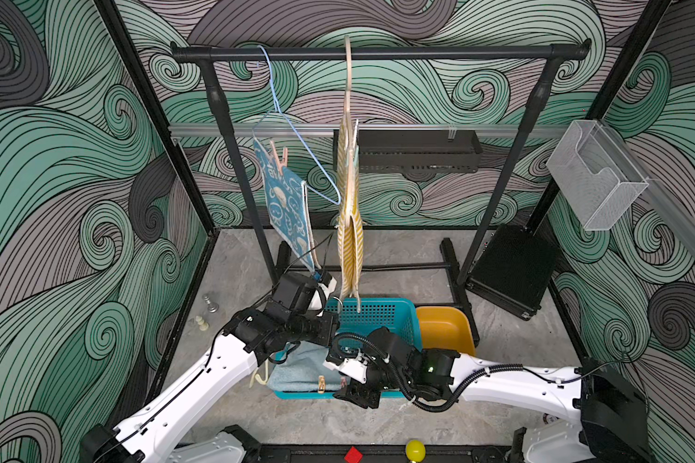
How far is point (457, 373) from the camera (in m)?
0.543
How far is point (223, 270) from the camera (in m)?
1.124
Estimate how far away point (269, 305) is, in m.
0.581
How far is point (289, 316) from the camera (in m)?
0.569
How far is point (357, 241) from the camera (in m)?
0.631
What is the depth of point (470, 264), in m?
0.953
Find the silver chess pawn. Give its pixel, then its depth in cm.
(213, 307), 100.4 cm
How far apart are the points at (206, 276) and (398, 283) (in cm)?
62.5
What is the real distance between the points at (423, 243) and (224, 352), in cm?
84.7
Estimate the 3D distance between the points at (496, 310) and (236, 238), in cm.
90.4
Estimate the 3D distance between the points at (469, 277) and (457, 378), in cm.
52.5
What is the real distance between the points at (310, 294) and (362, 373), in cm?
20.3
